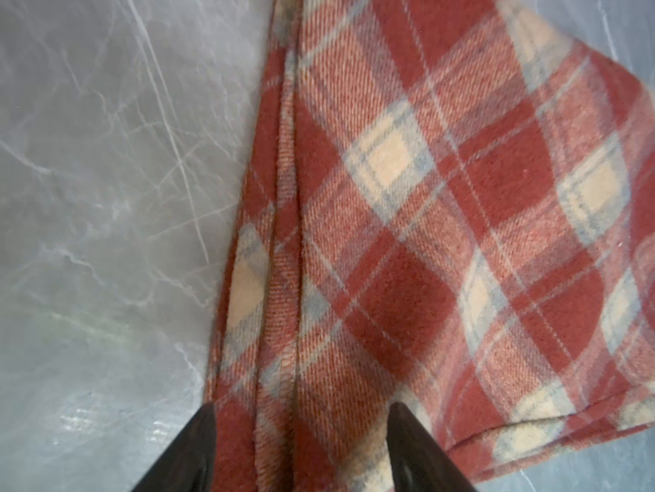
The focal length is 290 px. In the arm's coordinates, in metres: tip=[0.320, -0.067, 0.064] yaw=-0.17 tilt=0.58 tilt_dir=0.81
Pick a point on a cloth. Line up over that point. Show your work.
Cloth: at (476, 263)
Going straight down, the gripper lands at: (270, 375)
Gap right in the picture ≈ 0.108 m
Gap up in the picture ≈ 0.047 m
Picture right, in the arm's axes = (cos(yaw), sin(yaw)) = (cos(-0.17), sin(-0.17)) = (0.986, -0.169)
Picture up, in the arm's axes = (-sin(yaw), cos(yaw)) = (0.169, 0.986)
Move = gap right × picture right + gap up × picture up = 0.108 × (0.986, -0.169) + 0.047 × (0.169, 0.986) = (0.114, 0.028) m
Target = tip + move = (0.320, -0.067) + (0.114, 0.028) = (0.434, -0.039) m
Length of the move = √(0.114² + 0.028²) = 0.117 m
Already lined up (within 0.02 m)? 0.117 ≥ 0.02, so no
